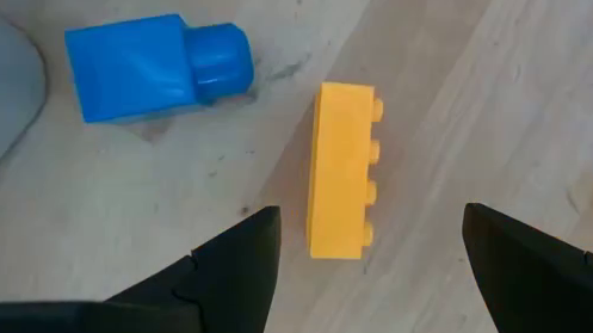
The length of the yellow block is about 64 millimeters.
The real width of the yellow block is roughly 21 millimeters.
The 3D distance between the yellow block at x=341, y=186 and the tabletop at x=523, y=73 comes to 105 millimeters.
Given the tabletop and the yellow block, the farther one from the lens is the tabletop.
